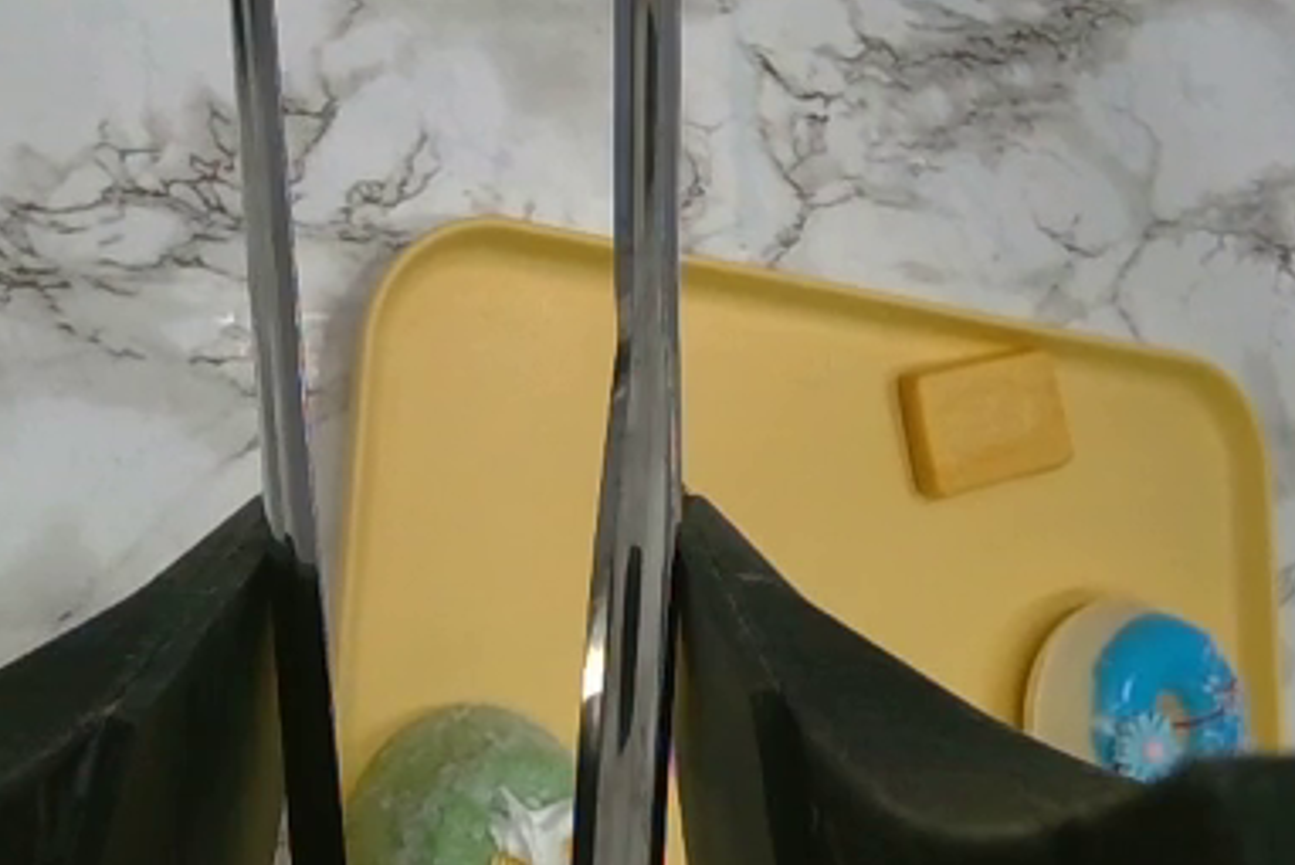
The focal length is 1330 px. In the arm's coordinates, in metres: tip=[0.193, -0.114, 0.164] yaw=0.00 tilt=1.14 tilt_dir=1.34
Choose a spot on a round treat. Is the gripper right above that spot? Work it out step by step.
Round treat: at (422, 809)
Where the gripper would land: (188, 580)
Error right in the image ~ 0.045 m
Error up in the image ~ -0.047 m
Image right, in the arm's axes = (cos(yaw), sin(yaw)) = (cos(0.00), sin(0.00)) = (1.000, 0.000)
Image up, in the arm's axes = (-sin(yaw), cos(yaw)) = (0.000, 1.000)
Move = error right * image right + error up * image up = 0.045 * (1.000, 0.000) + (-0.047) * (0.000, 1.000) = (0.045, -0.047) m
Target = tip + move = (0.193, -0.114) + (0.045, -0.047) = (0.238, -0.161) m
Length of the move = sqrt(0.045**2 + (-0.047)**2) = 0.065 m
Lined up (within 0.02 m)? 0.065 >= 0.02, so no
